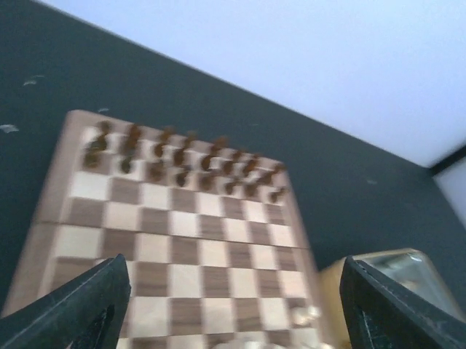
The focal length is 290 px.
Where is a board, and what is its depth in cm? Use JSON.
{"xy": [220, 265], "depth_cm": 28.5}
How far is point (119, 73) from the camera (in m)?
0.43
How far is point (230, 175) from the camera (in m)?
0.37
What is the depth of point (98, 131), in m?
0.31
